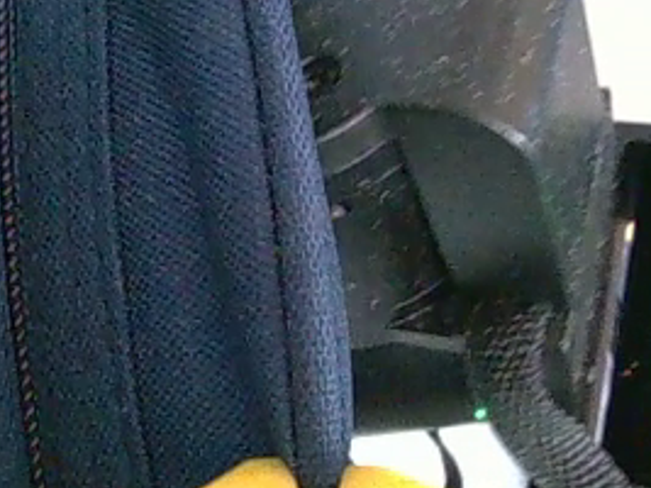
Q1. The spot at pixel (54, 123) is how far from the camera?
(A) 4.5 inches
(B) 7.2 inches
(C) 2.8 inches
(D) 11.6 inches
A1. A

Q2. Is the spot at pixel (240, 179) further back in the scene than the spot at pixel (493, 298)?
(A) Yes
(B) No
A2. B

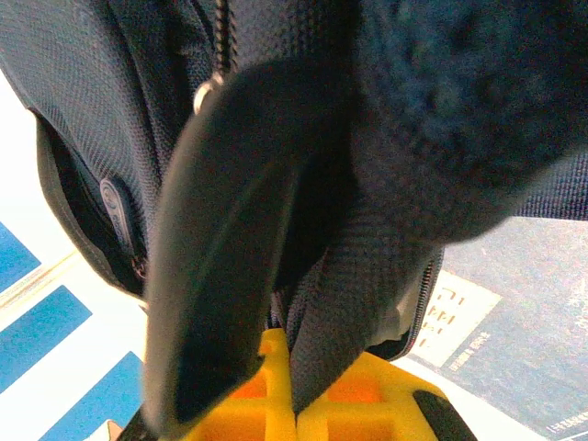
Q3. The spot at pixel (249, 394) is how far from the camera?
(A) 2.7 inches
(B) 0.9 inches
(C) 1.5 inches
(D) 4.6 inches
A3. A

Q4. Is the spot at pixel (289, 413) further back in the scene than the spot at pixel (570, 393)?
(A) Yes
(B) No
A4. B

